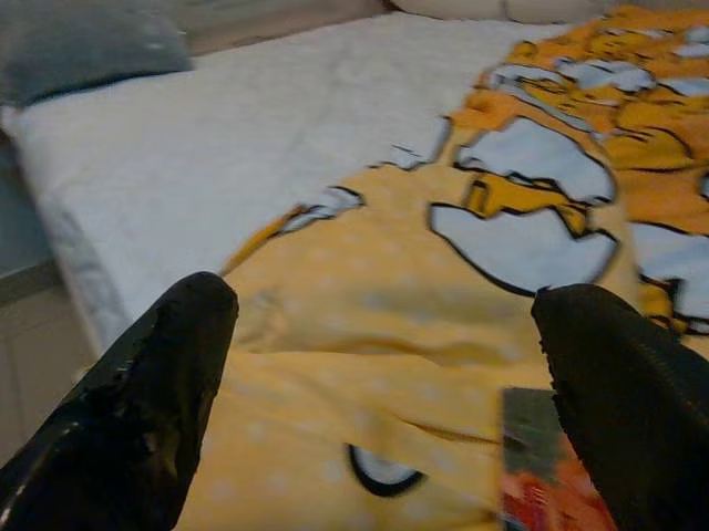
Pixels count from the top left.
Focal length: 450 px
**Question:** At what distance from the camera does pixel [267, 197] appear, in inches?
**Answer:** 20.6 inches

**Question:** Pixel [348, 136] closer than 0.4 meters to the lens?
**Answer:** no

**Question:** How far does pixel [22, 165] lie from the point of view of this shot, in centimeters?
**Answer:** 81.9 centimeters

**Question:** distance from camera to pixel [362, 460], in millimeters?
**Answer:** 216 millimeters

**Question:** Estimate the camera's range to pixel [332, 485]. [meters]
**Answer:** 0.209 meters

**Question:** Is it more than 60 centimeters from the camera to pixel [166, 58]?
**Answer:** yes

